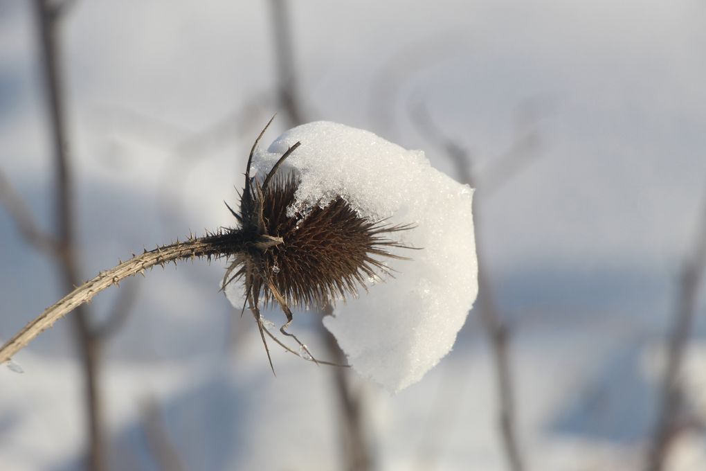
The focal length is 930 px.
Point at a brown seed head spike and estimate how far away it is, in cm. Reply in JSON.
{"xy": [303, 248], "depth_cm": 27.6}
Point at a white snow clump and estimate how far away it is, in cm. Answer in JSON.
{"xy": [419, 282], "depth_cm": 28.9}
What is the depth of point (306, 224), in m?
0.275
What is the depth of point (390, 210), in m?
0.278
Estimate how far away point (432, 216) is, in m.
0.286
